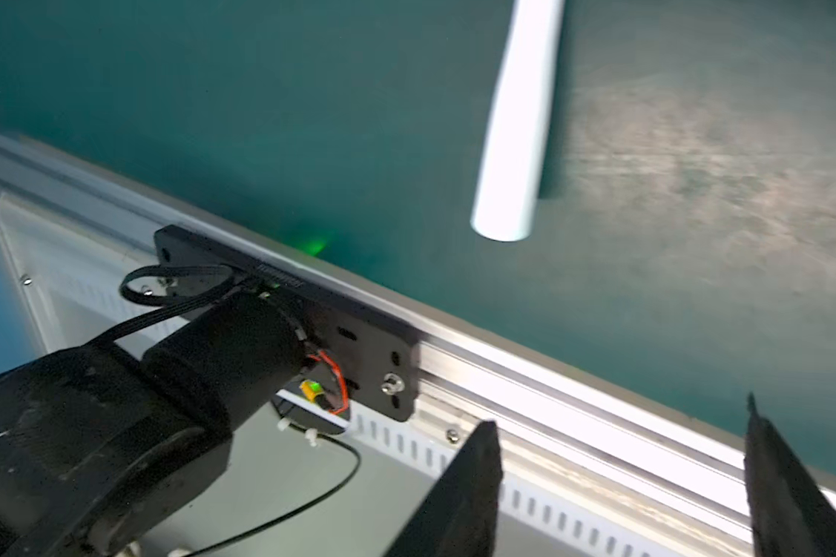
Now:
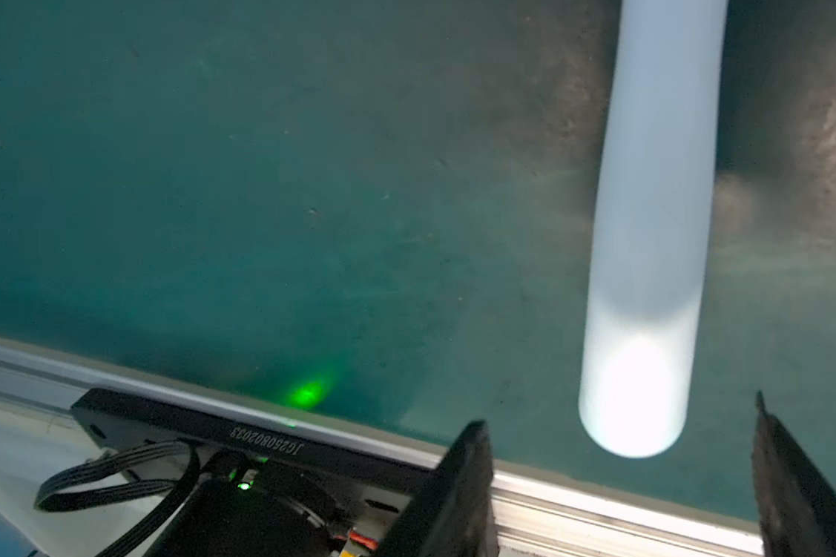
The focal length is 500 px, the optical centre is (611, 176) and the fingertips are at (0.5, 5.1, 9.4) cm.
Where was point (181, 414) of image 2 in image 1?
[226, 250]
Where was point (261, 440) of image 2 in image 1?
[276, 275]
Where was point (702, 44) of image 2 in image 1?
[545, 49]
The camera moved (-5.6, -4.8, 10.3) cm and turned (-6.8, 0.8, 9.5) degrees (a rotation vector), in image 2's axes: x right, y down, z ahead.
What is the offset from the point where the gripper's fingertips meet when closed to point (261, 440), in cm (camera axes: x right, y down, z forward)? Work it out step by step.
Same point in image 1: (276, 275)
Lens distortion: small
Without the rotation = (276, 275) rotated by (6.8, -0.8, -9.5) degrees = (289, 269)
Parallax in y = 269 - 440 = -171 px
Pixels from centre = 269 - 176 = 93 px
Depth = (focal length * move down - pixels from centre * move ahead) / parallax = (500 * (-4.8) - 93 * 10.3) / (-171) = (-2400 - 957.9) / (-171) = -3357.9 / (-171) = 19.6 cm
Right of the camera ~ -13.8 cm
Down from the camera ~ 9.7 cm
Offset = (right, down, depth) - fingertips = (-13.8, 9.7, 19.6) - (0.5, 5.1, 9.4) = (-14.3, 4.6, 10.2) cm
Would closing now pinch that exact spot? no
